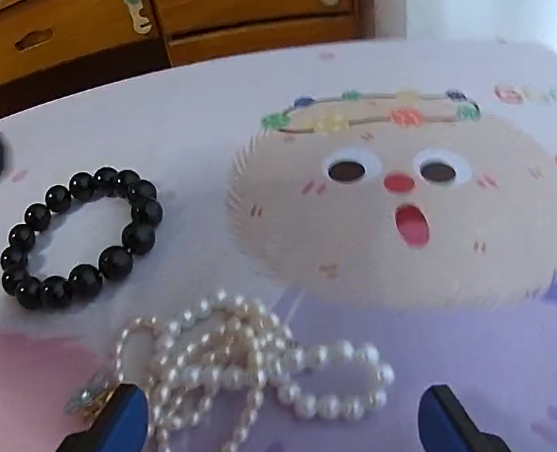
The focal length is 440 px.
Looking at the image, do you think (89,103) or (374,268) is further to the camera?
(89,103)

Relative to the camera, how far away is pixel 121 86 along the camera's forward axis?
33.6 centimetres

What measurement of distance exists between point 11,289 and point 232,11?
0.650 metres

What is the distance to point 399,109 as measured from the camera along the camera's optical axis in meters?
0.250

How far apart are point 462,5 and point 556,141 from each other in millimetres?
219

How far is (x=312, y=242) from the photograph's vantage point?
7.27 inches

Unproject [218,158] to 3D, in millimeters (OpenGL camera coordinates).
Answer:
(-33, 37, -237)

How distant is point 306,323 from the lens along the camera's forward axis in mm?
157

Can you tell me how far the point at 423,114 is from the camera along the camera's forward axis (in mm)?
244

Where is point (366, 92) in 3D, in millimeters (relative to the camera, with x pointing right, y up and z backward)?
(55, 86, -268)

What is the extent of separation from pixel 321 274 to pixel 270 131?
0.107 m

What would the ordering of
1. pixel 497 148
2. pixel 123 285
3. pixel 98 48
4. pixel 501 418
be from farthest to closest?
pixel 98 48, pixel 497 148, pixel 123 285, pixel 501 418

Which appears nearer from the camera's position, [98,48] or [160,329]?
[160,329]

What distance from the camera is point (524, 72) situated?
27.7 centimetres

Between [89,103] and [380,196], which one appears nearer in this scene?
[380,196]

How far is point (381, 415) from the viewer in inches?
5.07

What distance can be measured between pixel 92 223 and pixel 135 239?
4.7 cm

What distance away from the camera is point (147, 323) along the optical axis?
0.166 meters

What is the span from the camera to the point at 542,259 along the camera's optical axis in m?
0.161

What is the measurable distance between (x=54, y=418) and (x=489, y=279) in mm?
180

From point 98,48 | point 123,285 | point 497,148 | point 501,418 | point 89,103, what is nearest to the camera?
point 501,418

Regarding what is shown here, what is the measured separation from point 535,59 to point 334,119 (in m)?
0.194

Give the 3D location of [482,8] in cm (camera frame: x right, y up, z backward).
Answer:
(19.4, 21.6, -35.5)
